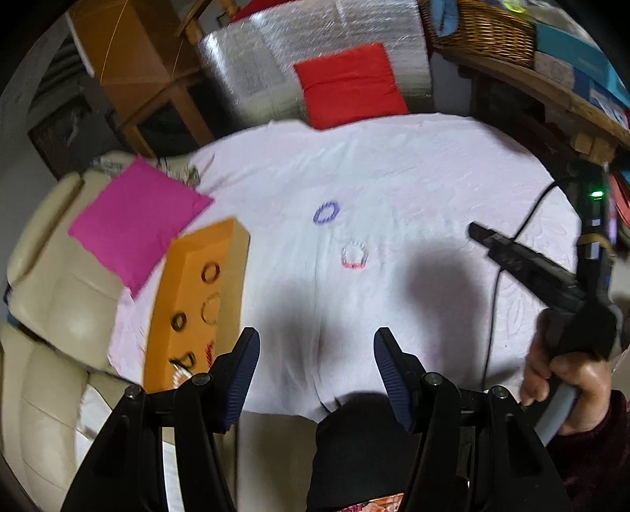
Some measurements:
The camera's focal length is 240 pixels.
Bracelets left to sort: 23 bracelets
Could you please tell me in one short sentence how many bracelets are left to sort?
There are 23 bracelets left to sort.

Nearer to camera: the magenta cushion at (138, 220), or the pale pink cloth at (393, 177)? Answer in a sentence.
Measured from the camera, the closer of the magenta cushion at (138, 220) and the pale pink cloth at (393, 177) is the pale pink cloth.

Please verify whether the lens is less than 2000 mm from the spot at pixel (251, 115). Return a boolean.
true

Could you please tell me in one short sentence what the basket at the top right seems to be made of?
It seems to be made of woven wicker.

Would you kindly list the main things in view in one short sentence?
I can see cushions, bracelets, an open orange box, a pale cloth, a wicker basket, a cream leather-like seat, and a hand holding a black gripper device.

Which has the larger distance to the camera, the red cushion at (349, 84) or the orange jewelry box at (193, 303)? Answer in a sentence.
As for the red cushion at (349, 84) and the orange jewelry box at (193, 303), the farther away is the red cushion.

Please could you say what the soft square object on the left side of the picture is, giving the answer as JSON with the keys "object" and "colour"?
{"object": "cushion", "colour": "magenta"}

